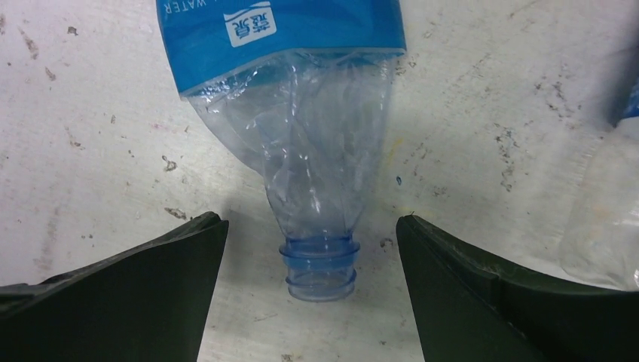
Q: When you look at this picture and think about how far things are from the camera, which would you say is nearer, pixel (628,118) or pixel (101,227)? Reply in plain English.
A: When pixel (628,118) and pixel (101,227) are compared by distance to the camera, the closer is pixel (628,118).
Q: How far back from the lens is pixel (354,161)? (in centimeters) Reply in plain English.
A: By my estimate, pixel (354,161) is 14.5 centimeters from the camera.
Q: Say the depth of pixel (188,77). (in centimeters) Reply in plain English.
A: From the viewpoint of this photo, pixel (188,77) is 10.9 centimeters away.
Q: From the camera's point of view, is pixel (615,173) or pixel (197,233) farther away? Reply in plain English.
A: Of the two, pixel (197,233) and pixel (615,173), the farther is pixel (615,173).
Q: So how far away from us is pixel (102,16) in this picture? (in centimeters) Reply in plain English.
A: In camera coordinates, pixel (102,16) has a depth of 14.1 centimeters.
